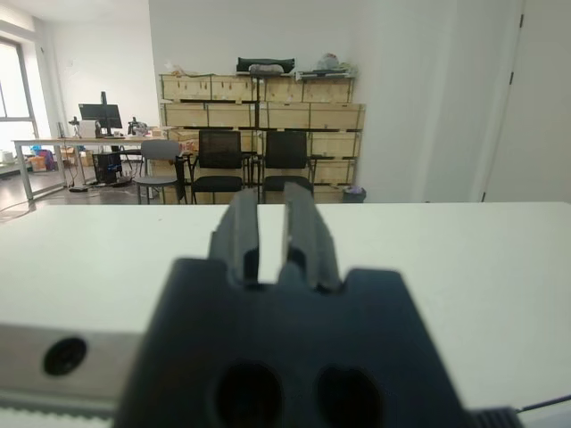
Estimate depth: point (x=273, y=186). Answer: about 2.39 m
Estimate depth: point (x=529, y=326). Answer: about 0.27 m
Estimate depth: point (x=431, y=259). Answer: about 0.41 m
